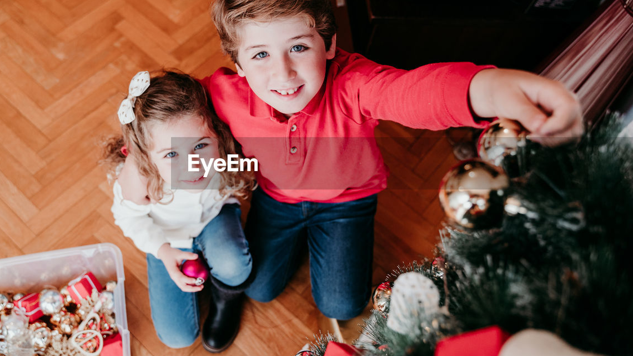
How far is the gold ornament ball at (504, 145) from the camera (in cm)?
37.4
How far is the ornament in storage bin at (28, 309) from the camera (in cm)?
102.8
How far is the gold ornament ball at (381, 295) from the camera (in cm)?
62.7
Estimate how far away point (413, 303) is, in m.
0.423
